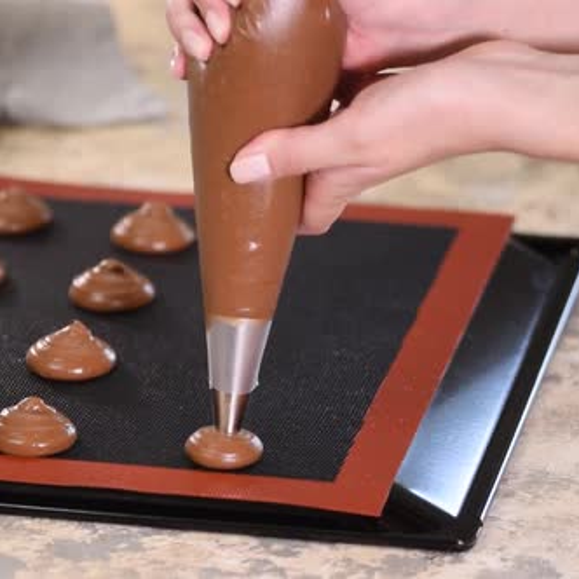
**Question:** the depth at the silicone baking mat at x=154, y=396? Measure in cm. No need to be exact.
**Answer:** approximately 131 centimeters

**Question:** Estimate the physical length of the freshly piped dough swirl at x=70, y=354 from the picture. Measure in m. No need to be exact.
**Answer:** approximately 0.04 meters

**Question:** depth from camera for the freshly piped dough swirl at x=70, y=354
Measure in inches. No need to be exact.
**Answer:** approximately 52 inches

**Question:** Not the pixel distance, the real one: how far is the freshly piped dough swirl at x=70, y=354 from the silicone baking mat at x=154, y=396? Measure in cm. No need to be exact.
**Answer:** approximately 5 centimeters

